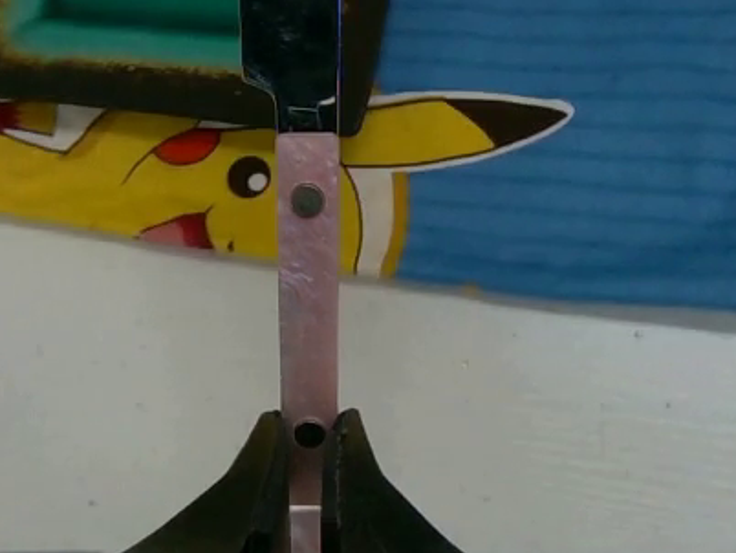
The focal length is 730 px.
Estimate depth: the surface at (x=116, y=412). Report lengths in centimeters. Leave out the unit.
30.8

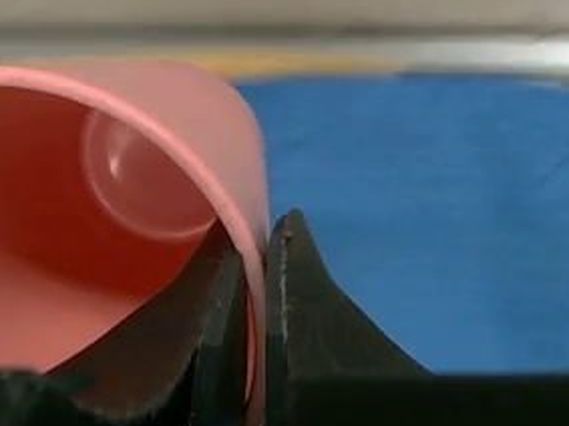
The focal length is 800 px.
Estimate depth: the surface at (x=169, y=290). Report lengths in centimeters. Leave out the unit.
10.6

